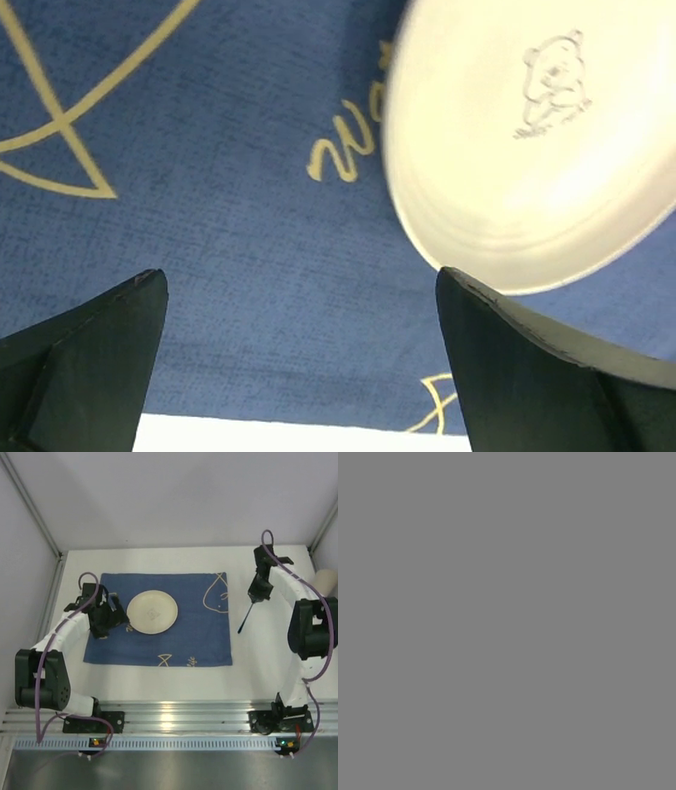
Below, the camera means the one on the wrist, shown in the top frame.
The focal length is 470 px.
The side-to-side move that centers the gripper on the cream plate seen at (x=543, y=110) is 11.3 cm right.
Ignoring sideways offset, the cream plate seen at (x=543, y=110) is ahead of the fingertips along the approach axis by 9.8 cm.
